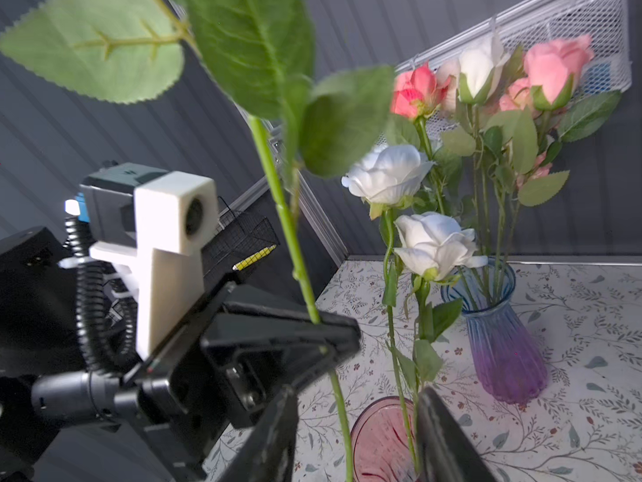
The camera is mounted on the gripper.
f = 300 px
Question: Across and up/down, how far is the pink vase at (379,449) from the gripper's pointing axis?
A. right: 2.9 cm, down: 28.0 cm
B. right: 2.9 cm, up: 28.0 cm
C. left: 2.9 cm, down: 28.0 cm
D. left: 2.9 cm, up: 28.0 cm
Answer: A

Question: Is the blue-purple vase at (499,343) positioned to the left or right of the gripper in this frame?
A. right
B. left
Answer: A

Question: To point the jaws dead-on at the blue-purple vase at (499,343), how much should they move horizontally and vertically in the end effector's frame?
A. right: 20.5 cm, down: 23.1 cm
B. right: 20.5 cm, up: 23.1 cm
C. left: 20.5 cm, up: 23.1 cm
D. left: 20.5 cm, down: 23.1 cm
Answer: A

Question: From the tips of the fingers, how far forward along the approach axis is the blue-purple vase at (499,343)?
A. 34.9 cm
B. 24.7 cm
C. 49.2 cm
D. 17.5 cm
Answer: B

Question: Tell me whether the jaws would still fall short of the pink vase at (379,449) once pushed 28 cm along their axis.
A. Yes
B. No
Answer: B

